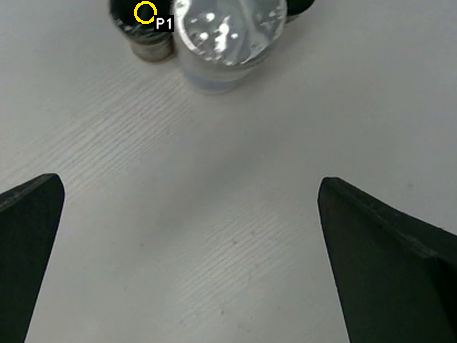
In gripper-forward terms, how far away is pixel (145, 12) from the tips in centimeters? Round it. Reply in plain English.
About 14 cm.
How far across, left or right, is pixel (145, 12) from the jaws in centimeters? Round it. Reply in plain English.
3 cm to the left, more or less.
